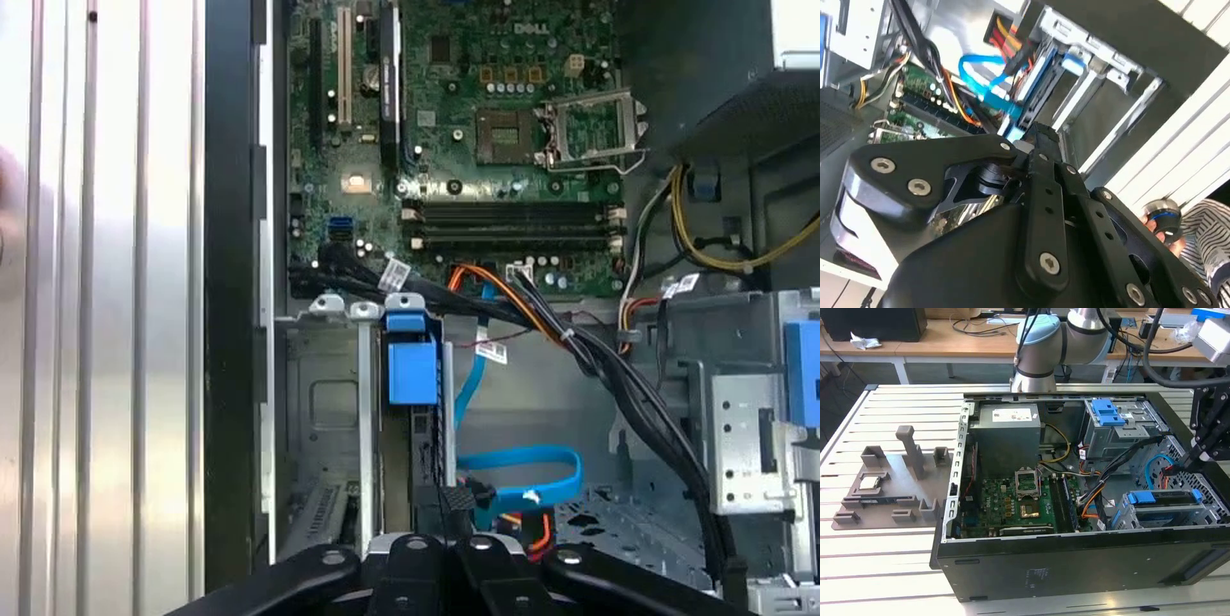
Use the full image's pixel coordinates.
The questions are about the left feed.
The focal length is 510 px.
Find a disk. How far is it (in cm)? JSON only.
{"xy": [413, 370], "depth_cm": 22.3}
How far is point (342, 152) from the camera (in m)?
0.368
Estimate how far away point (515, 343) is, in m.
0.385
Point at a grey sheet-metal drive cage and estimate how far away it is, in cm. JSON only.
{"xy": [322, 386], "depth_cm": 37.4}
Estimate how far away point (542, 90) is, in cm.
37.6
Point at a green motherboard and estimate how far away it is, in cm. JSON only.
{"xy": [500, 156], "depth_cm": 37.1}
